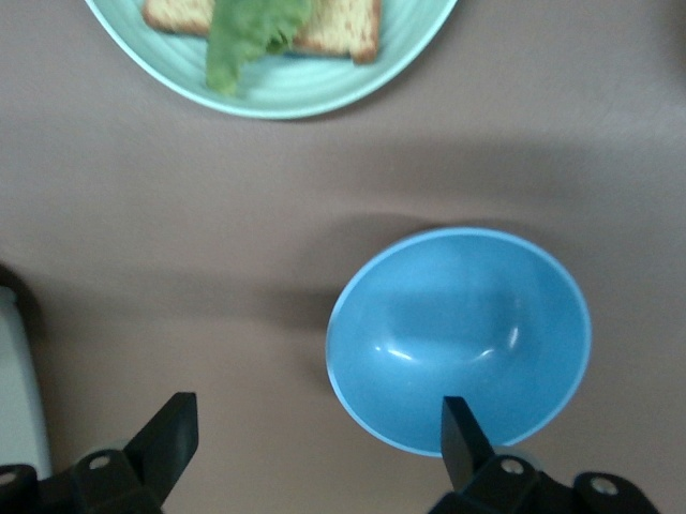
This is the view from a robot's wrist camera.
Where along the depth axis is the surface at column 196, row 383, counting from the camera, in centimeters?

29.6 centimeters

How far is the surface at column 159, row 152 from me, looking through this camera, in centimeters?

24.5 centimeters

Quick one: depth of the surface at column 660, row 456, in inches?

11.5 inches

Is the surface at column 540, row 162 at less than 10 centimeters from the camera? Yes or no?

no

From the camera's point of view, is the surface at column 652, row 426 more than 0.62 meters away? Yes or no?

no

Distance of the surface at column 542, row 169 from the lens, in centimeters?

23.7 centimeters

